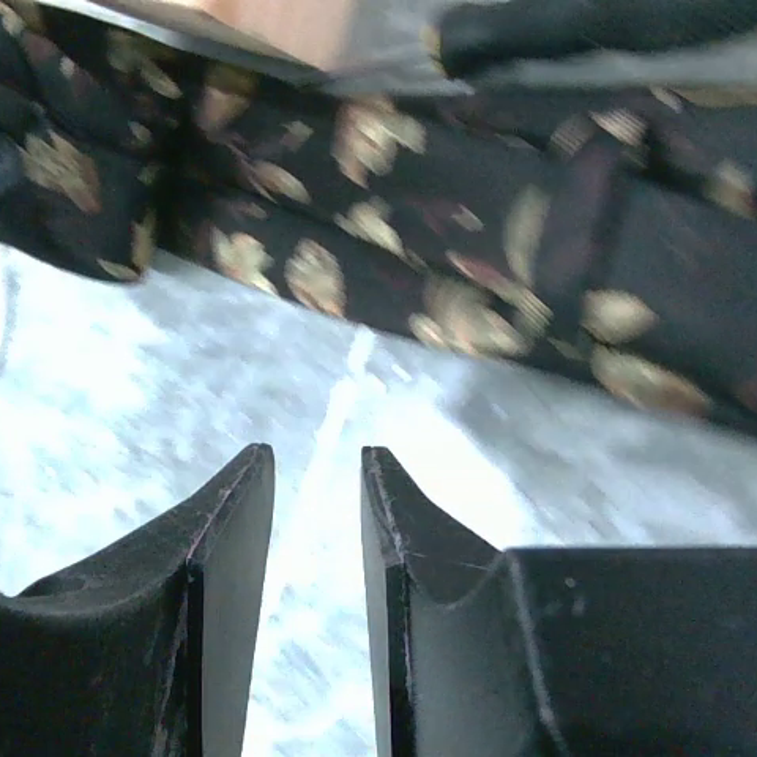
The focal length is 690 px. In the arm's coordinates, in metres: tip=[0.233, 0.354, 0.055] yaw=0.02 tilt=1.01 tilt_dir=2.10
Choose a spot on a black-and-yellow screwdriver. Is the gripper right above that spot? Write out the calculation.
Black-and-yellow screwdriver: pixel (484, 35)
Going straight down, the gripper lands at: (419, 439)
Error right in the picture: about 0.028 m
Error up in the picture: about 0.091 m
Picture right, in the arm's axes = (cos(yaw), sin(yaw)) = (cos(0.02), sin(0.02)) = (1.000, 0.020)
Picture up, in the arm's axes = (-sin(yaw), cos(yaw)) = (-0.020, 1.000)
Move = error right * picture right + error up * picture up = 0.028 * (1.000, 0.020) + 0.091 * (-0.020, 1.000) = (0.026, 0.092) m
Target = tip + move = (0.233, 0.354) + (0.026, 0.092) = (0.259, 0.446) m
Distance to move = sqrt(0.026^2 + 0.092^2) = 0.096 m
Lined up (within 0.02 m)? 0.096 >= 0.02, so no
